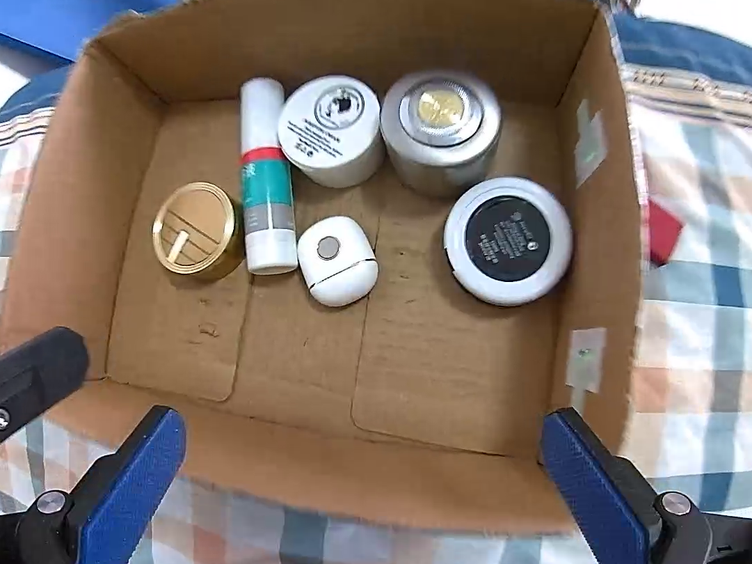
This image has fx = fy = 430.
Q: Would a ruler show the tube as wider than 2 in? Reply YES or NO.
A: NO
